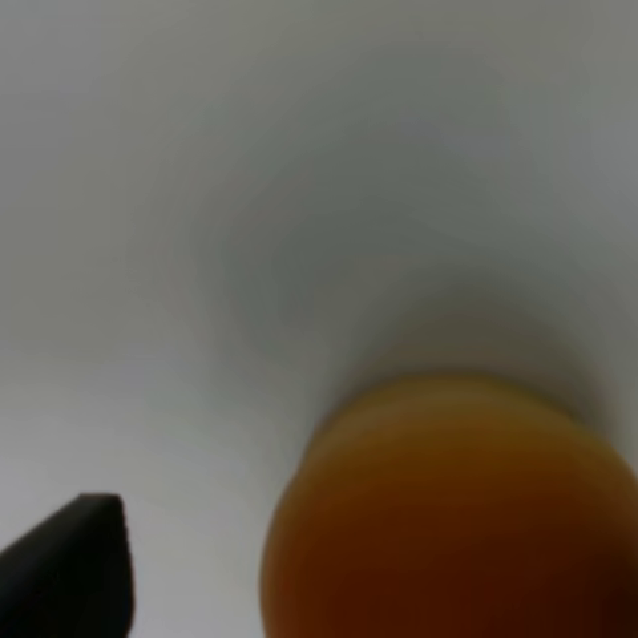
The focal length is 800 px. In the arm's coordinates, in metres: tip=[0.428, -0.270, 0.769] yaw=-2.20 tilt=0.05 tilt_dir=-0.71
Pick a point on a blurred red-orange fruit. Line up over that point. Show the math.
Blurred red-orange fruit: pixel (465, 519)
Spot straight below the gripper: (428, 522)
Gap right in the picture ≈ 0.006 m
Gap up in the picture ≈ -0.001 m
Picture right, in the arm's axes = (cos(yaw), sin(yaw)) = (cos(-2.20), sin(-2.20)) = (-0.589, -0.808)
Picture up, in the arm's axes = (-sin(yaw), cos(yaw)) = (0.808, -0.589)
Move = gap right · picture right + gap up · picture up = 0.006 · (-0.589, -0.808) + (-0.001) · (0.808, -0.589) = (-0.004, -0.004) m
New position = tip + move = (0.428, -0.270) + (-0.004, -0.004) = (0.424, -0.274) m
Distance to move = √((-0.004)² + (-0.004)²) = 0.006 m
Lined up before the move (within 0.02 m)? 0.006 < 0.02, so yes
